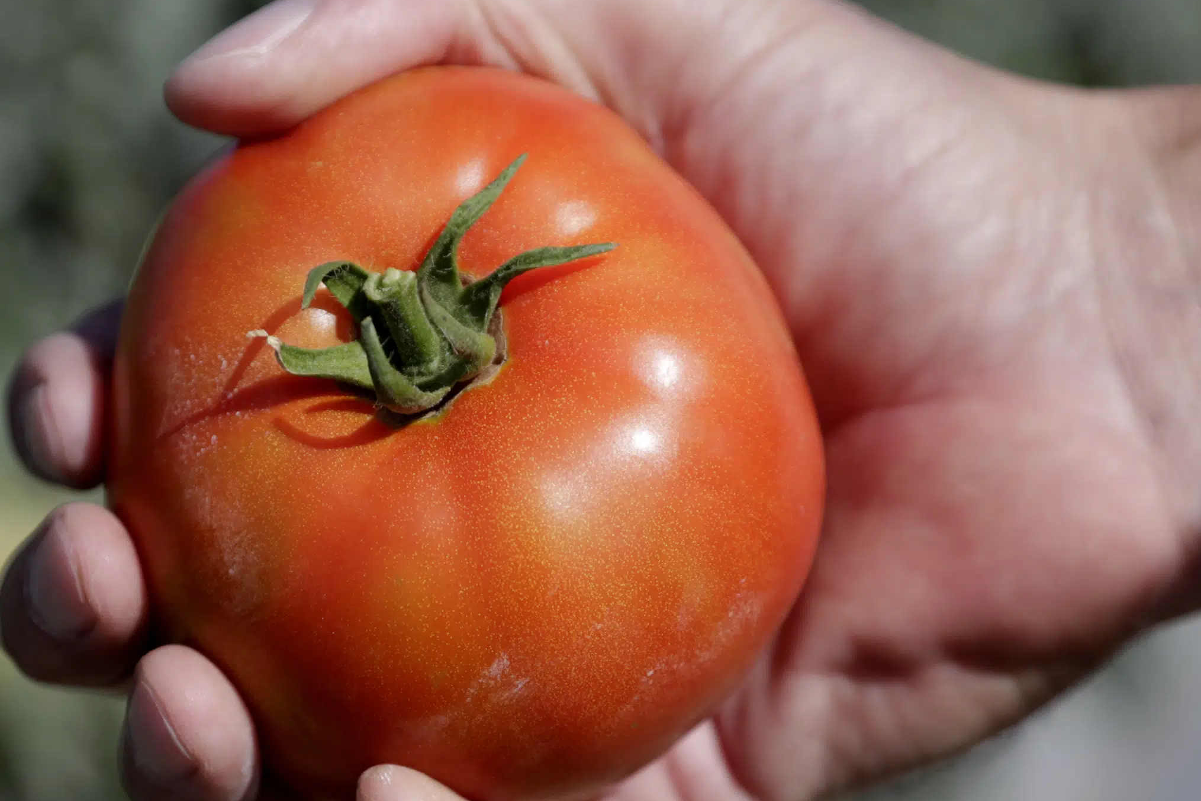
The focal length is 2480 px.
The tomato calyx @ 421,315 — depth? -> Approximately 28.2 cm
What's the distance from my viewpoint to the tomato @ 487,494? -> Approximately 28.2 cm
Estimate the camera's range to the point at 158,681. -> Approximately 29.8 cm
